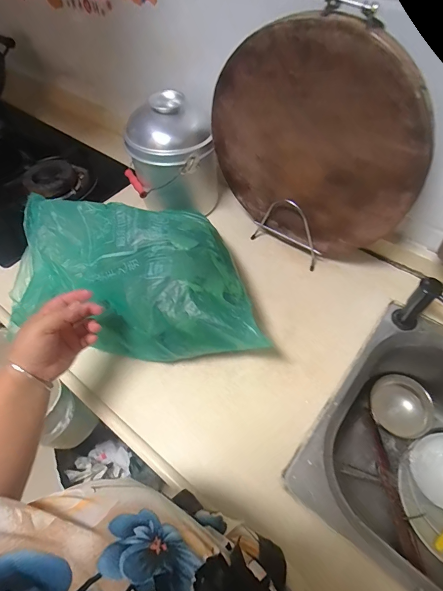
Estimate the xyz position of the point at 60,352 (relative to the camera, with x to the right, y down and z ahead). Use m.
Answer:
(-0.204, 0.073, 0.434)

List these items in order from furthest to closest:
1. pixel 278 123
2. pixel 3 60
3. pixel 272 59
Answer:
pixel 3 60 → pixel 278 123 → pixel 272 59

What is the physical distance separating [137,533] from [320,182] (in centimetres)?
53.4

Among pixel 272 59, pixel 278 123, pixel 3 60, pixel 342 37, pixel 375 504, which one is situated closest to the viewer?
pixel 342 37

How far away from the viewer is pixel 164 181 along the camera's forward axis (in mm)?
709

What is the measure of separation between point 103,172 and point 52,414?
684mm

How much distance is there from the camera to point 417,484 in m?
0.610

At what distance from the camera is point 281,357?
1.924ft

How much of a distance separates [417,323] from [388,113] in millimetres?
370

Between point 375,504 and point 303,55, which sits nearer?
point 303,55

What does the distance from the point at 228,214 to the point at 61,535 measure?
699 millimetres

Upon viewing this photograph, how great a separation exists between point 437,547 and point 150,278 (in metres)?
0.640

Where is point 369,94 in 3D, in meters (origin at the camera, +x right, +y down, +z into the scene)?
(0.192, -0.261, 0.439)

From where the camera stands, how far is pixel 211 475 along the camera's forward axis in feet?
1.646

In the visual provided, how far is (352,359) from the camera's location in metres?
0.588

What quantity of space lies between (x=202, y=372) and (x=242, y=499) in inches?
7.72

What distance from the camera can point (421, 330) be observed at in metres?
0.612

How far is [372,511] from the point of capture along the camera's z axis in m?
0.601

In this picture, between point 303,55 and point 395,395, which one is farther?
point 395,395

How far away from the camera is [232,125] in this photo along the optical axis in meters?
0.613

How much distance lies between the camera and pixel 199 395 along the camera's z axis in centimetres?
55.7

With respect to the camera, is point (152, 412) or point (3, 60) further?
point (3, 60)

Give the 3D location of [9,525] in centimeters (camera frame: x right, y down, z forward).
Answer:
(-14.5, 15.7, 23.4)
